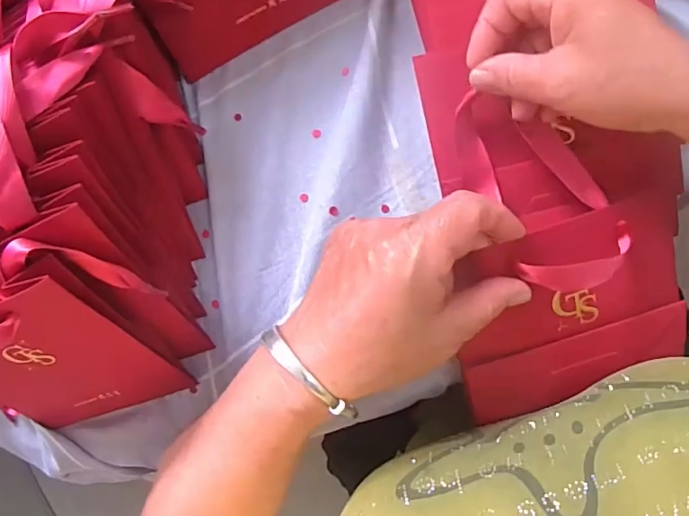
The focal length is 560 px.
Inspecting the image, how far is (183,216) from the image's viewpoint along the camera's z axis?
1.057 ft

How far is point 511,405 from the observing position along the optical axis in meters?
0.30

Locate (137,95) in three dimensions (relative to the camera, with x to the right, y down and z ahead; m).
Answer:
(-0.117, -0.081, 0.278)

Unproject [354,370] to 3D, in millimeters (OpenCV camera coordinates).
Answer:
(3, 48, 235)

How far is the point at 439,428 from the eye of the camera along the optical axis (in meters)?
0.43

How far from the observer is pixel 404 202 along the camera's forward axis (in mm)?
326

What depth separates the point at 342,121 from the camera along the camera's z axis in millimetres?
324

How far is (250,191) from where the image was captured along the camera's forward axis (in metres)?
0.33

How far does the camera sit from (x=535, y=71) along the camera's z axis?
0.23 m

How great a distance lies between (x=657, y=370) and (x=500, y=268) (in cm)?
10.1

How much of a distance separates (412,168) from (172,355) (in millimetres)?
183

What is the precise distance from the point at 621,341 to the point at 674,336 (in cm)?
3.8

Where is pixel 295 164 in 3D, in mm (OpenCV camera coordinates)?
(-31, -56, 336)

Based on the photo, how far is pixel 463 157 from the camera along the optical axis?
276 millimetres

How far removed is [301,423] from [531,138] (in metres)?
0.18

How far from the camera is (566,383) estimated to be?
0.30 m
